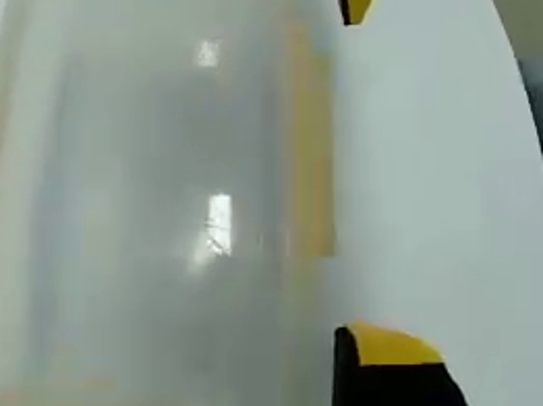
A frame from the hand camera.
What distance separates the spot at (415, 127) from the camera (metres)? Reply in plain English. The spot at (415, 127) lies at roughly 0.206 m from the camera.
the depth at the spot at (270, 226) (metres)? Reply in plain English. The distance from the camera to the spot at (270, 226) is 0.193 m.
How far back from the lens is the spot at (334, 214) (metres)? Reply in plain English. The spot at (334, 214) appears at a camera distance of 0.196 m.
